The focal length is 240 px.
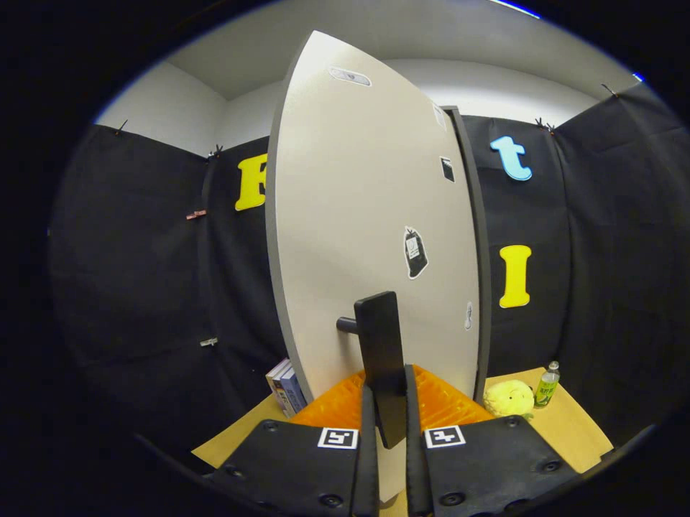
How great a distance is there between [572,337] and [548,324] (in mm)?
162

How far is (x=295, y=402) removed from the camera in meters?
0.513

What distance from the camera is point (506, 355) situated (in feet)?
2.514

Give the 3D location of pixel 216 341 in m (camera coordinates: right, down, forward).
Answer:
(-0.639, 0.433, 0.947)

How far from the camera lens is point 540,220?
70.8 centimetres

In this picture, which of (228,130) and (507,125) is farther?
(228,130)

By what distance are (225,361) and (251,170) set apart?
1.015 meters

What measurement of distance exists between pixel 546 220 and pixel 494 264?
34.2 cm

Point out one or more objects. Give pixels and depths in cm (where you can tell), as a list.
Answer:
- pale cabinet door [365, 215]
- table [573, 431]
- green bottle [546, 385]: 33.9 cm
- yellow plush toy [509, 398]: 40.6 cm

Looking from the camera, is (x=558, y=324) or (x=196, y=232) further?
(x=196, y=232)

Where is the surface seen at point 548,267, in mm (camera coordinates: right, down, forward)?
(829, 34, 705)

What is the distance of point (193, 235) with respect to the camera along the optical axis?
957mm

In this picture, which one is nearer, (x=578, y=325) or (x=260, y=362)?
(x=578, y=325)

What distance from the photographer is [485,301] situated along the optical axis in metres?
0.332

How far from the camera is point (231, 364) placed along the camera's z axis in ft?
3.109

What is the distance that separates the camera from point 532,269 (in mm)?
727

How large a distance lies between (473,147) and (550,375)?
97.9 centimetres

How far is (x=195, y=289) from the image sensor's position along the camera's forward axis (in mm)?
934
